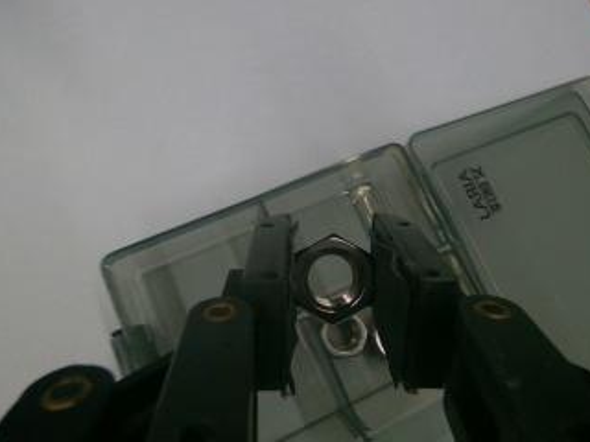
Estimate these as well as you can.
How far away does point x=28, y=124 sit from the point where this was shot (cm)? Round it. That's 19 centimeters.
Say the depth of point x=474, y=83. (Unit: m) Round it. Around 0.22 meters.
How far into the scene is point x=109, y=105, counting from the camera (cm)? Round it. Somewhere near 20 centimeters.
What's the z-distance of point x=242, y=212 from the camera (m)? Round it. Roughly 0.19 meters from the viewpoint.
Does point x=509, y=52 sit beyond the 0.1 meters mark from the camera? Yes
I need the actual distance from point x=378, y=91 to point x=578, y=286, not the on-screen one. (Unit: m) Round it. I get 0.14 meters.
